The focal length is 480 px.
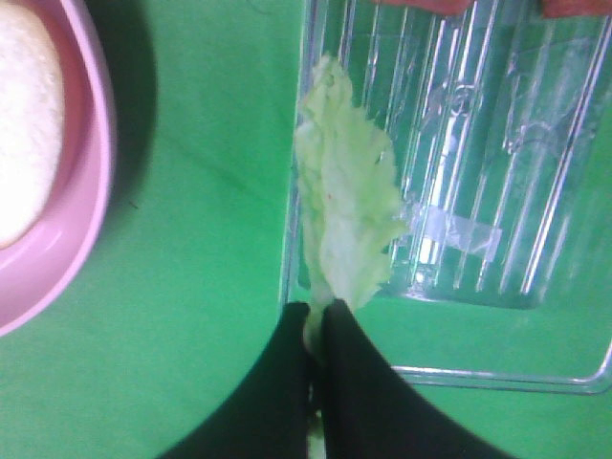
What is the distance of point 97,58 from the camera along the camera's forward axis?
15.4 centimetres

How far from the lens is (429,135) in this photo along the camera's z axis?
198mm

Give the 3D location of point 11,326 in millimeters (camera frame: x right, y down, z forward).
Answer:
(-115, 45, 189)

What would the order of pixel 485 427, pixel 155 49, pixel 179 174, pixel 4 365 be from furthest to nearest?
pixel 485 427, pixel 4 365, pixel 179 174, pixel 155 49

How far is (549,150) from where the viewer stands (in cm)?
20.4

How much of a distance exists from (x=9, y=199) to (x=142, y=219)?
5.0cm

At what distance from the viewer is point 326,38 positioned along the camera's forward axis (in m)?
0.181

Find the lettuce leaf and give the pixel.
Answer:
(348, 209)

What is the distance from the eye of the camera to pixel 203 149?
0.198m

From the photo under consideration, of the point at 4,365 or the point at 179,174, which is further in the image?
the point at 4,365

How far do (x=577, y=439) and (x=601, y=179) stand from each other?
0.159 meters

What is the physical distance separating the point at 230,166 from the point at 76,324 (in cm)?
10.9

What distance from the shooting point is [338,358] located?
8.9cm

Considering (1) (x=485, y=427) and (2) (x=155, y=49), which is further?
(1) (x=485, y=427)

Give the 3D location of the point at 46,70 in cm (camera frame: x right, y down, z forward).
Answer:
(-8.5, -4.7, 15.9)

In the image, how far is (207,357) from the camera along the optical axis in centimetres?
24.0

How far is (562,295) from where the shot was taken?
0.235 meters
